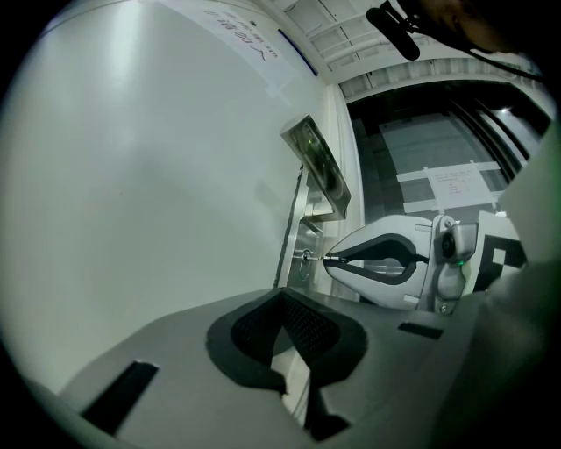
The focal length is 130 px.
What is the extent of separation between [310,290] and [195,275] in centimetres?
14.0

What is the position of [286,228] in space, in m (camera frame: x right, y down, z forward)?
(0.005, 0.005, 0.159)

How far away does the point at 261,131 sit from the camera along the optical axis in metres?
0.139

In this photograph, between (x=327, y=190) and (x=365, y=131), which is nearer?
(x=327, y=190)

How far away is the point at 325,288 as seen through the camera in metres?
0.181

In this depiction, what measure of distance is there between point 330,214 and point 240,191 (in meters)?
0.108

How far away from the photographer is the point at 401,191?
0.512m

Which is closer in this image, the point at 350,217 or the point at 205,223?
the point at 205,223

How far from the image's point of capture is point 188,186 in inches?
3.23

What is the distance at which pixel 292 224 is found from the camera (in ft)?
0.527

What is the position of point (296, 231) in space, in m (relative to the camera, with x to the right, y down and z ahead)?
(0.017, 0.009, 0.155)

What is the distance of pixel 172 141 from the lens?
0.234 ft

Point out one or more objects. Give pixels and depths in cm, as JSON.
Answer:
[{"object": "blade", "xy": [315, 259], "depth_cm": 18.1}]

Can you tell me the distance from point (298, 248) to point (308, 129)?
12.0 centimetres

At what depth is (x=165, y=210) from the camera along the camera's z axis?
0.070 metres

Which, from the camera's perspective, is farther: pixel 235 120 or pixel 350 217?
pixel 350 217

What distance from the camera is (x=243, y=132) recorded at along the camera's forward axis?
120mm

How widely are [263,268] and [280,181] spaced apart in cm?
10.3
